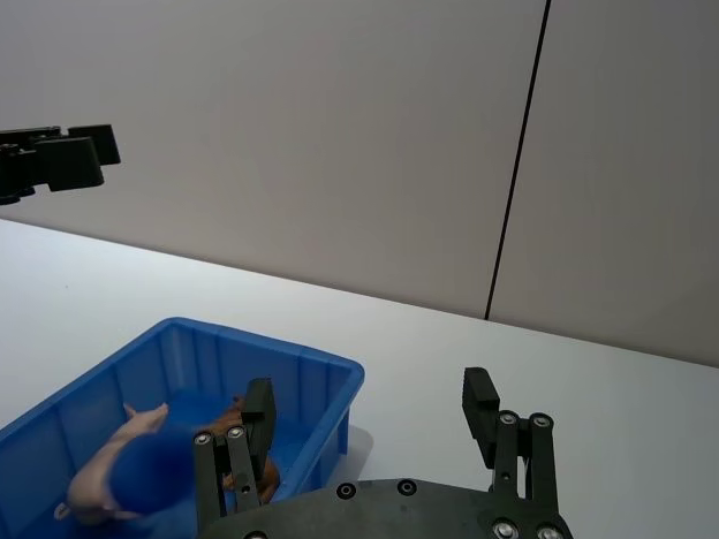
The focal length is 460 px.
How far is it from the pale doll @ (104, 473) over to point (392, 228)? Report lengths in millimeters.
381 mm.
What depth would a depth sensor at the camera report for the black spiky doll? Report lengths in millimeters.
I can't spot any black spiky doll.
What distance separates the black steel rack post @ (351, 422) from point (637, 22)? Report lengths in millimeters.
I can't see the black steel rack post here.
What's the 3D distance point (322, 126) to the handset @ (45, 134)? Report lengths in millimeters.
This photo doesn't show any handset.
